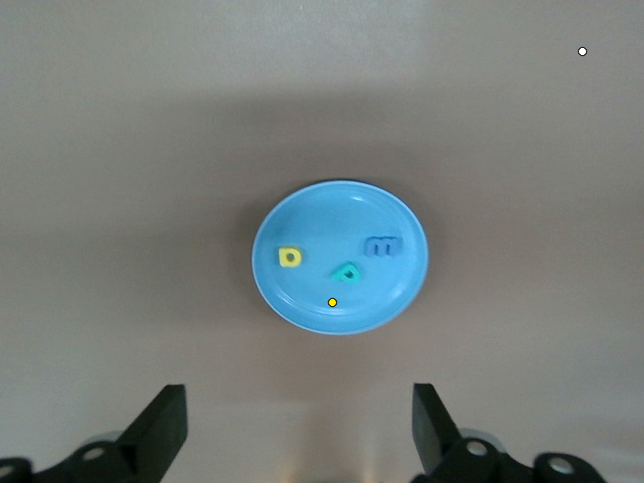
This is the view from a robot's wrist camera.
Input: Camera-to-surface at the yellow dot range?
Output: approx. 48.5 centimeters
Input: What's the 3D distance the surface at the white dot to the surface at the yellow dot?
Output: approx. 36.9 centimeters
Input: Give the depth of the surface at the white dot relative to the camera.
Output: approx. 37.3 centimeters
